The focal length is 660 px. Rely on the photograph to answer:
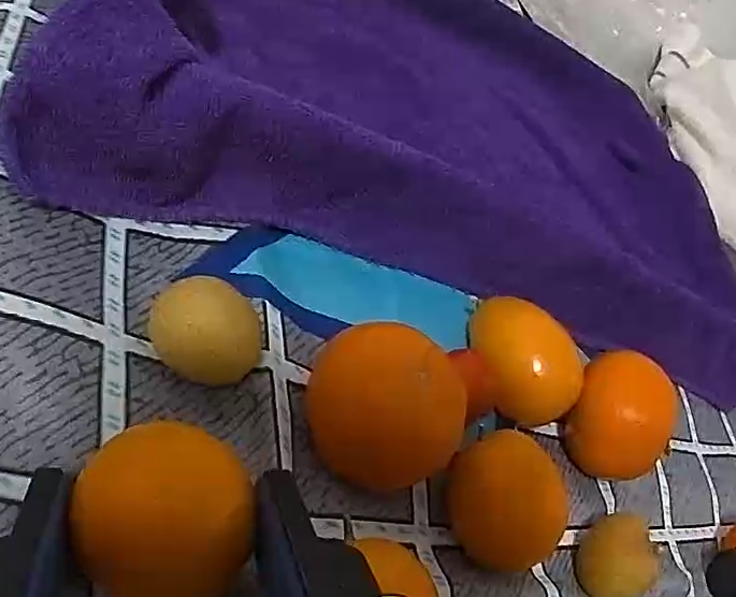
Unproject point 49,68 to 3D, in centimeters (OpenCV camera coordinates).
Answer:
(-6.7, -5.2, 12.8)

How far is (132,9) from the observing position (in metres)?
0.14

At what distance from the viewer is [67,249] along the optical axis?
14.6 cm

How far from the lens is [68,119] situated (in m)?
0.13

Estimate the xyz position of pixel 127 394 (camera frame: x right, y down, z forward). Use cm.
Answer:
(-5.1, 2.1, 13.4)

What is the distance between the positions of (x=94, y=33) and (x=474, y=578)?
16.3cm

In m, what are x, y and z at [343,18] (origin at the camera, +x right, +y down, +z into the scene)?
(-0.005, -0.135, 0.304)

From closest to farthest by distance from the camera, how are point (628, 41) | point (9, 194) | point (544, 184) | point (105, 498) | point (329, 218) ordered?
point (105, 498) → point (9, 194) → point (329, 218) → point (544, 184) → point (628, 41)

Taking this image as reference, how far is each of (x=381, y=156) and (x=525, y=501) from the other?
0.321 feet

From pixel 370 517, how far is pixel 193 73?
0.378 ft

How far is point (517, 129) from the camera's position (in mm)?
334

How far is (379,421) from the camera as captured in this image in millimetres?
143

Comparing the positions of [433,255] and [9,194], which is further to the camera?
[433,255]

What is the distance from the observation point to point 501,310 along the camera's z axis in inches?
7.82

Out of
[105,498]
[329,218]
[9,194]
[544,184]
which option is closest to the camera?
[105,498]

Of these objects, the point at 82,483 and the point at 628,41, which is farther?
the point at 628,41

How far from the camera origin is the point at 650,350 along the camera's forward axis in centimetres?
26.5

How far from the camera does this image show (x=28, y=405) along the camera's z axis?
11.8 cm

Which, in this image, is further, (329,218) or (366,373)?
(329,218)

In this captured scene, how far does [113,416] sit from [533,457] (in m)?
0.10

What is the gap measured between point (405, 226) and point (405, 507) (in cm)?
8.2

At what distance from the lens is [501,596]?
16.2cm
